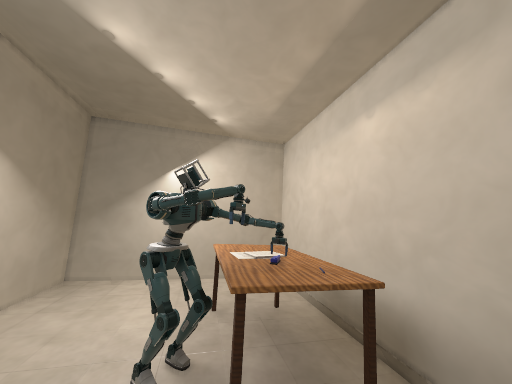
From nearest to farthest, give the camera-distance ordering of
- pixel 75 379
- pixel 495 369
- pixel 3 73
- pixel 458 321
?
pixel 495 369 → pixel 458 321 → pixel 75 379 → pixel 3 73

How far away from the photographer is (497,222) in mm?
1079

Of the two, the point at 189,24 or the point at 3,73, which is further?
the point at 3,73

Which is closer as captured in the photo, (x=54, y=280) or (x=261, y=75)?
(x=261, y=75)

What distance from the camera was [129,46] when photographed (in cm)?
193.6

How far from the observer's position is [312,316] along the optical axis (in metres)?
2.341

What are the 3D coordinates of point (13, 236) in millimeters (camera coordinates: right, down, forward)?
(-2552, 468, 2171)

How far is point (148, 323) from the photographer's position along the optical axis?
200.5 centimetres

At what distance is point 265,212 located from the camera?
3.953 metres

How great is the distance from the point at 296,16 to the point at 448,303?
87.20 inches

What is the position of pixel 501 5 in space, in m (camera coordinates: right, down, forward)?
(1.352, -1.027, 1.136)

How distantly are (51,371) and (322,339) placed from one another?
2.028 m

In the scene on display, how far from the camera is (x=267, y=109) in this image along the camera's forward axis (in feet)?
9.545

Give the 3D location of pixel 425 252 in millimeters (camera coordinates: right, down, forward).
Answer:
(1159, 414, 1411)

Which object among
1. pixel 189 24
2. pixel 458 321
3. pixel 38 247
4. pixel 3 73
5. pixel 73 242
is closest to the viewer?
pixel 458 321

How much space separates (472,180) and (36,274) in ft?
14.100

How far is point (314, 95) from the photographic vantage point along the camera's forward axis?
2.532 metres

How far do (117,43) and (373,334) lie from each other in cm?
300.6

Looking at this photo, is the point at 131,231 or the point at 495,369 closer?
the point at 495,369

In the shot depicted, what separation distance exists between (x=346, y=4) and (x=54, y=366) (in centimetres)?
321.4

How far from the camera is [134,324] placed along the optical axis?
1.974 meters

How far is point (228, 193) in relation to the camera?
1233 mm

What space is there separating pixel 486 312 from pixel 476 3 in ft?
5.868
